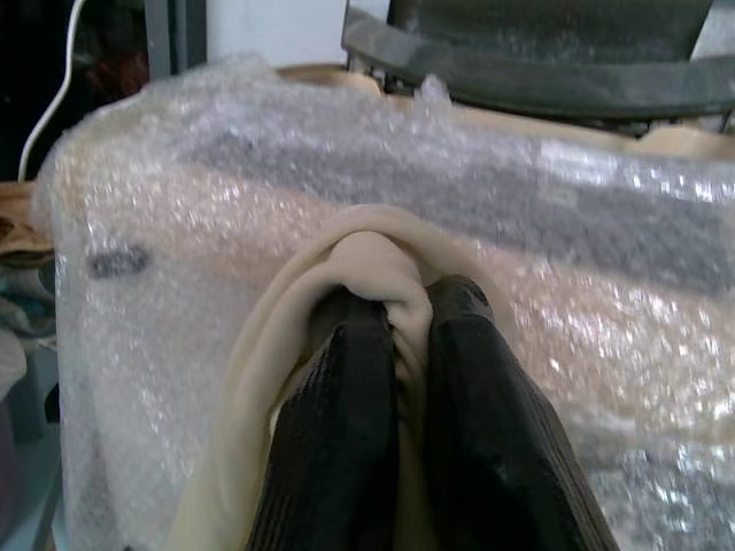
**Depth to the spot at pixel 167,387, please.**
0.293 m

**Depth to the spot at pixel 122,108, please.**
0.317 m

**Depth to the spot at pixel 167,136, please.**
0.277 m

